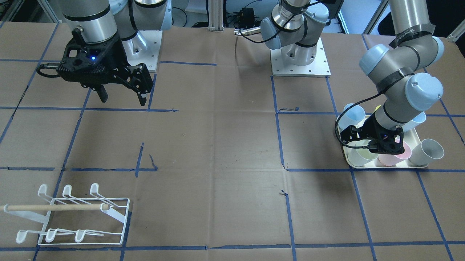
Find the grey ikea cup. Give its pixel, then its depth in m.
(425, 153), 0.855 m
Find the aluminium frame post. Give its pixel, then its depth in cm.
(215, 7), 108.5 cm
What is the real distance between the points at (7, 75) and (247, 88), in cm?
96.0
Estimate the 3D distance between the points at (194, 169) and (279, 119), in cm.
37.6
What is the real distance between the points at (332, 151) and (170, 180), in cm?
57.8
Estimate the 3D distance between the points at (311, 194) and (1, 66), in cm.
131.2
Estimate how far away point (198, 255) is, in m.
0.720
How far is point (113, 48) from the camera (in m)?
0.468
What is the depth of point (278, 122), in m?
0.962
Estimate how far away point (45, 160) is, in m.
0.843
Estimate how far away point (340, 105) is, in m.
1.009
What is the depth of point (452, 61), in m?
1.164
